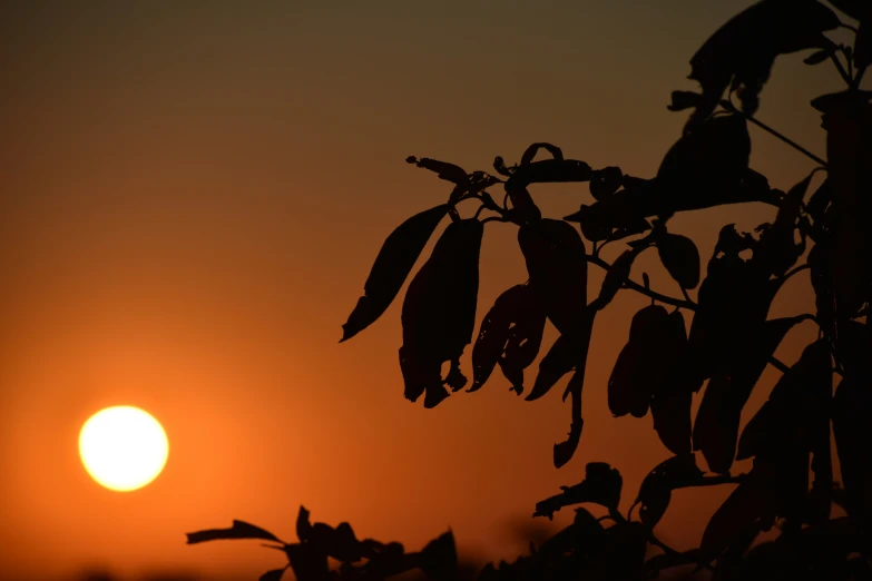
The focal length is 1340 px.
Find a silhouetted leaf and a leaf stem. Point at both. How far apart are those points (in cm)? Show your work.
Silhouetted leaf: pixel (440, 311), depth ≈ 83.4 cm
Leaf stem: pixel (773, 131), depth ≈ 80.4 cm
Gap across the image ≈ 22.6 cm
Depth gap = 83.4 - 80.4 = 3.0 cm
Total distance = √(gap across the image² + depth gap²) = √(22.6² + 3.0²) = 22.8 cm
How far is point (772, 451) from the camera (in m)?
0.824
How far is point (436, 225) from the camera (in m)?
0.839
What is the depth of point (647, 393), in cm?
91.1
